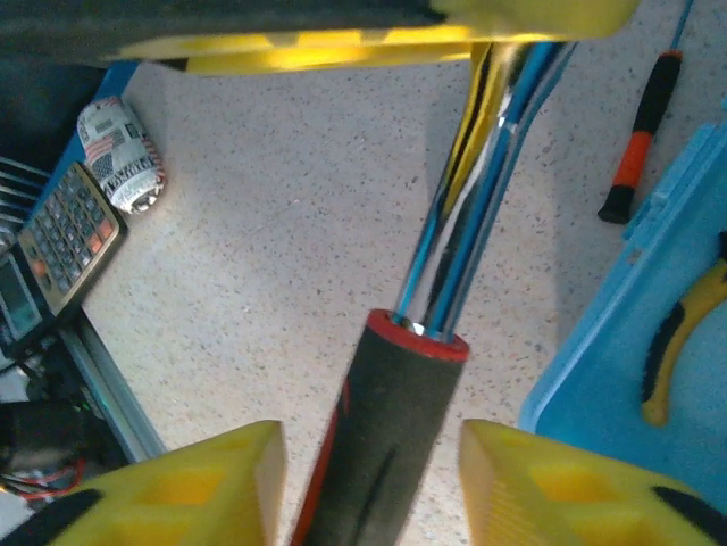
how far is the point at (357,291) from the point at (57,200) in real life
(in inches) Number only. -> 15.9
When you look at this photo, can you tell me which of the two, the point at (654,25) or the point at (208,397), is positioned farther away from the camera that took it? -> point at (208,397)
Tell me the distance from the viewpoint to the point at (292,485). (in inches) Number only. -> 12.2
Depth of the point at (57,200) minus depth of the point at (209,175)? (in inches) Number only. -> 3.6
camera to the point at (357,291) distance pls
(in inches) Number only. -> 12.3
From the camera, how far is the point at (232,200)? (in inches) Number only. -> 15.3
